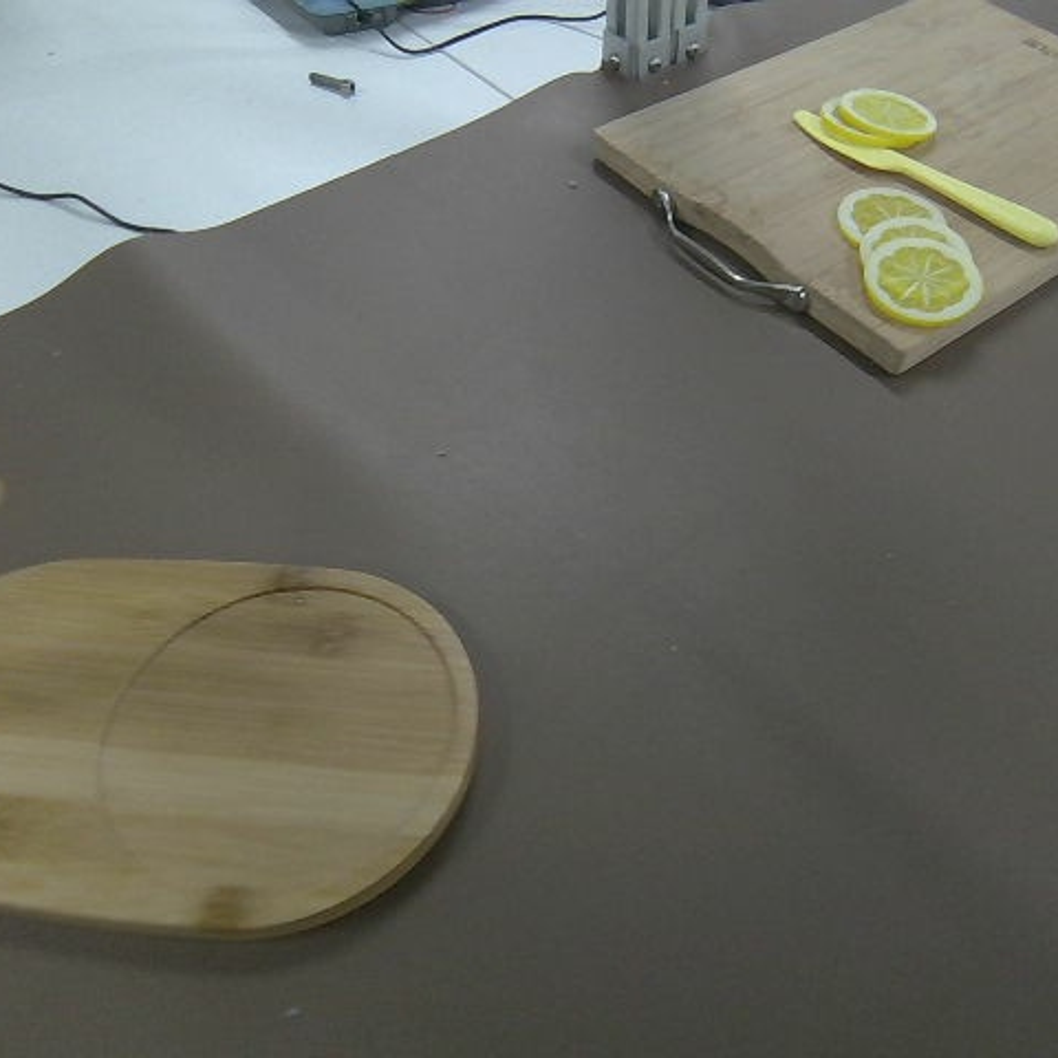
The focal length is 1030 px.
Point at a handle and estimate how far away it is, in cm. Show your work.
Location: (1012, 219)
Opposite edges: (899, 160), (1057, 239)
Apparent span = √((1057 − 899)² + (239 − 160)²) = 177 px
True span ≈ 9.8 cm
Depth = focal length × true span ÷ apparent span = 1030 × 9.8 ÷ 177 = 57.0 cm
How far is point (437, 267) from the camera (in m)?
0.533
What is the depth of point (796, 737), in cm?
37.3
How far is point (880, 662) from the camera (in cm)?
39.5
